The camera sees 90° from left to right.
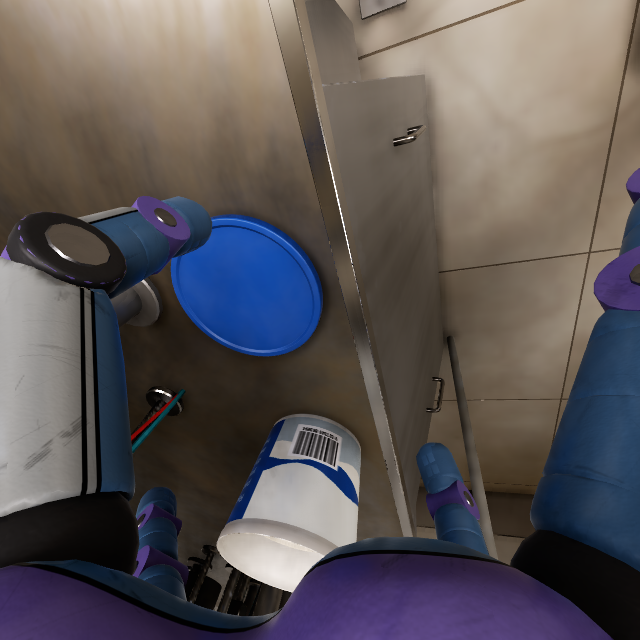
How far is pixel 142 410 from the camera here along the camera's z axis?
1.352ft

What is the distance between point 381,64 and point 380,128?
0.457 metres

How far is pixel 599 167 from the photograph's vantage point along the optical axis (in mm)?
792

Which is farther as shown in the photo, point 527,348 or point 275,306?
point 527,348

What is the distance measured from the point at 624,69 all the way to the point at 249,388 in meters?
1.015

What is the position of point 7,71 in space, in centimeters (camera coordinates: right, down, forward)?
(-20.3, -16.2, 20.8)

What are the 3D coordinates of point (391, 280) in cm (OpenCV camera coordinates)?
(12.0, -6.6, 53.4)

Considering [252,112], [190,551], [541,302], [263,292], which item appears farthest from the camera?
[541,302]

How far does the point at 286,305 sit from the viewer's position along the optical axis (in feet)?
0.845

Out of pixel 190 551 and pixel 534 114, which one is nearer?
pixel 190 551

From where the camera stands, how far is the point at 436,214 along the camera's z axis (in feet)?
3.069

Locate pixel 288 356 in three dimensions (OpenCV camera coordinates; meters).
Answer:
(-0.030, 0.034, 0.300)

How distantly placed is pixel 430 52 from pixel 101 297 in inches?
37.67

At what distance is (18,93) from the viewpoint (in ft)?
0.703

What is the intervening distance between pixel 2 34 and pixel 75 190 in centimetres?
9.1

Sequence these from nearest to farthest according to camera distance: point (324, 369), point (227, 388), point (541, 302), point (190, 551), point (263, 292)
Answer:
point (263, 292), point (324, 369), point (227, 388), point (190, 551), point (541, 302)

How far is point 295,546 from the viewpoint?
0.333 meters

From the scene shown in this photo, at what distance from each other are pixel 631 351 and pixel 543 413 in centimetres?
152.0

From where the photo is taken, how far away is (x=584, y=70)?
70.1 centimetres

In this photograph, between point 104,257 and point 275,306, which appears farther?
point 275,306

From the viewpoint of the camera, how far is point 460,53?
729 mm

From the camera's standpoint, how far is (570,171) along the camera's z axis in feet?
2.654

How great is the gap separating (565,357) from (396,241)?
0.945m
